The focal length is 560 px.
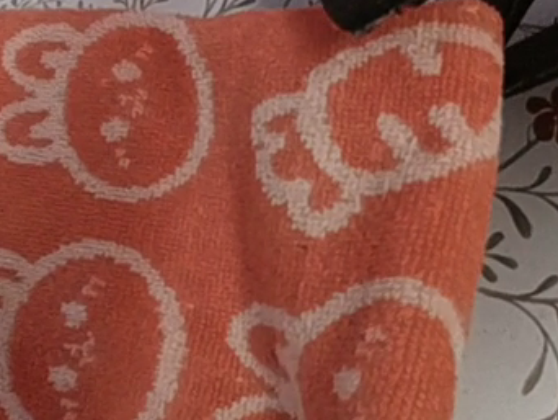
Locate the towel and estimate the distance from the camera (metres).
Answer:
(147, 260), 0.121 metres

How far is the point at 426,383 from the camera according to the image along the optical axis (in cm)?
8.0

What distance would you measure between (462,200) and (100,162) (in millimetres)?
84

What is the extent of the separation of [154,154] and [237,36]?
0.109 ft

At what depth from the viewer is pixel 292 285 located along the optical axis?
103 mm

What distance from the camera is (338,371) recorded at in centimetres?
8.9

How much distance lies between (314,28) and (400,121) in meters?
0.03

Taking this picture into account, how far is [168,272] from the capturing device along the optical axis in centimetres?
11.9

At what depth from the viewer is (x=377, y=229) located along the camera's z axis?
0.309ft

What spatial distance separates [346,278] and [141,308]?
48 millimetres

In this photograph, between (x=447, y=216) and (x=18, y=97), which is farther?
(x=18, y=97)

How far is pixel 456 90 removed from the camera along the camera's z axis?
0.323 ft

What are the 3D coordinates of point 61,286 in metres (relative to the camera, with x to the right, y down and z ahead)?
(-0.050, 0.017, 0.121)

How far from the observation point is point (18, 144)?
0.13m

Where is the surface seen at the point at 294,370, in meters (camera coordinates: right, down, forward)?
(0.002, 0.029, 0.100)

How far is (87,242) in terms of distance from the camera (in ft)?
0.41

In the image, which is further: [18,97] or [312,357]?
[18,97]

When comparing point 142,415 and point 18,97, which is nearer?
point 142,415
